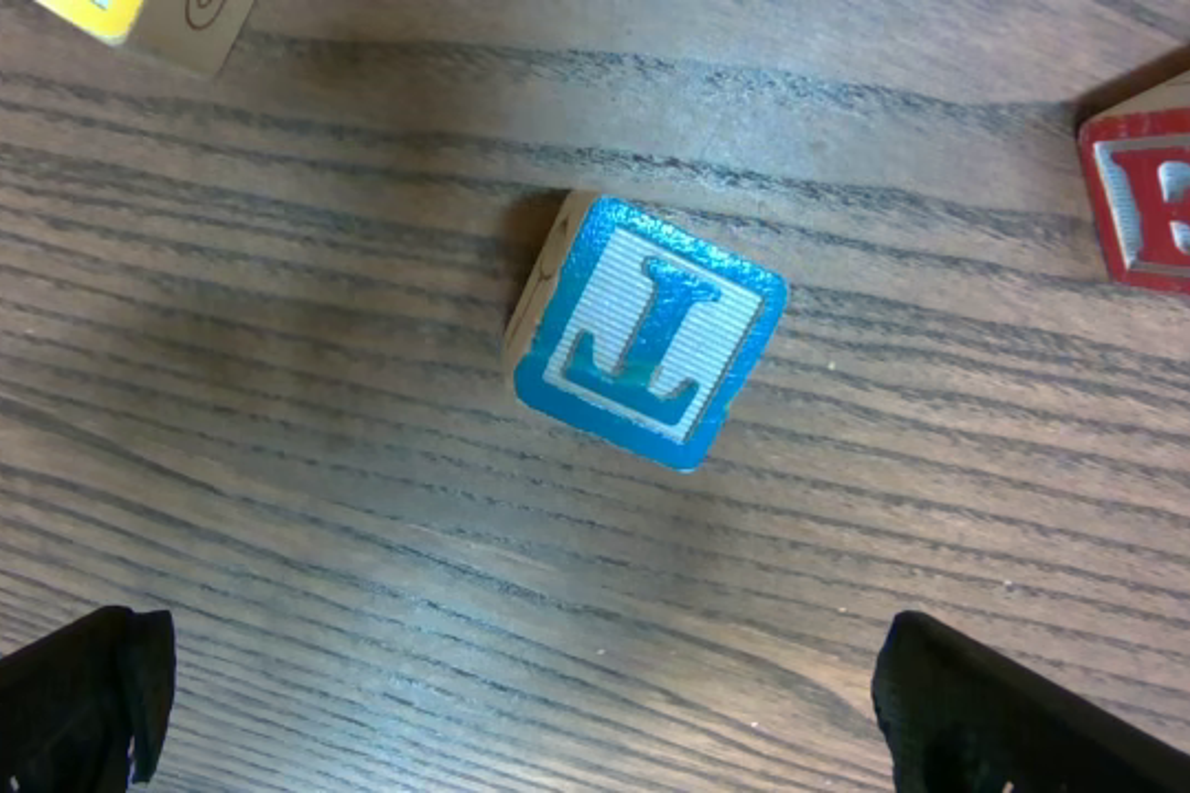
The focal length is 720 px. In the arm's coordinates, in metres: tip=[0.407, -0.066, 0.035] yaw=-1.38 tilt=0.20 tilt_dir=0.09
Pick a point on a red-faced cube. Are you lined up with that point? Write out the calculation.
Red-faced cube: pixel (1147, 199)
Going straight down, the gripper lands at: (489, 521)
Offset right in the picture ≈ 0.101 m
Offset up in the picture ≈ 0.060 m
Picture right, in the arm's axes = (cos(yaw), sin(yaw)) = (cos(-1.38), sin(-1.38)) = (0.190, -0.982)
Picture up, in the arm's axes = (-sin(yaw), cos(yaw)) = (0.982, 0.190)
Move = offset right × picture right + offset up × picture up = 0.101 × (0.190, -0.982) + 0.060 × (0.982, 0.190) = (0.078, -0.088) m
New position = tip + move = (0.407, -0.066) + (0.078, -0.088) = (0.485, -0.154) m
Length of the move = √(0.078² + (-0.088)²) = 0.118 m
Lined up (within 0.02 m)? 0.118 ≥ 0.02, so no
